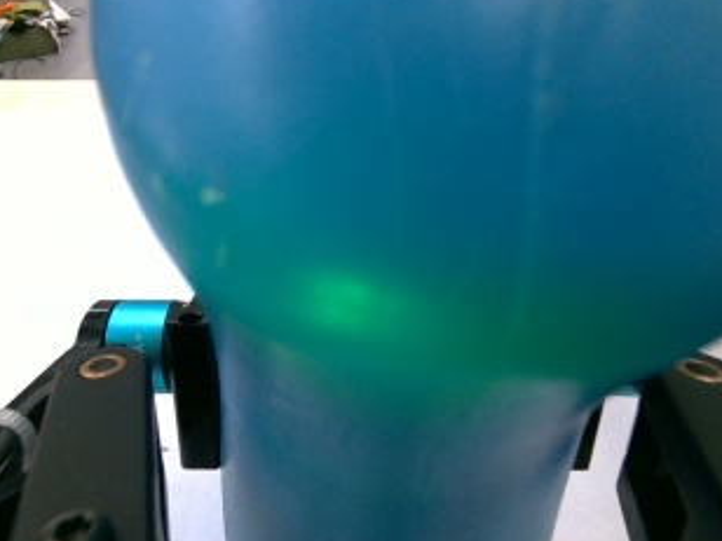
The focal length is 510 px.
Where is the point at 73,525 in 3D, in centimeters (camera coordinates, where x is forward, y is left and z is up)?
(4.6, 2.7, -2.4)

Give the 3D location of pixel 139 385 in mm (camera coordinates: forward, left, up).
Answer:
(67, 30, -16)

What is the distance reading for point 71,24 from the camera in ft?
7.59

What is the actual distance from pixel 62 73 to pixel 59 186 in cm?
201.4

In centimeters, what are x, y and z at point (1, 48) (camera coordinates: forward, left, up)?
(191.2, 145.0, 89.9)

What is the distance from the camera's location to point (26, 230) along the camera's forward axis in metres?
0.25

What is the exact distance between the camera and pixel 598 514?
16.7cm

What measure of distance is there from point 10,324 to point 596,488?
23.2 cm

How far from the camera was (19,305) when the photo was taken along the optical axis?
21.1 cm

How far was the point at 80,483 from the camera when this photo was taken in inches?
1.97

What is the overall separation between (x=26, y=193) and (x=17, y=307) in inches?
4.04

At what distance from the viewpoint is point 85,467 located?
0.05m

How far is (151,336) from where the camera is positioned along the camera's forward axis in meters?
0.09

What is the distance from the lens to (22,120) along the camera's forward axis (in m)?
0.35

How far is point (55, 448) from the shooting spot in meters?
0.05
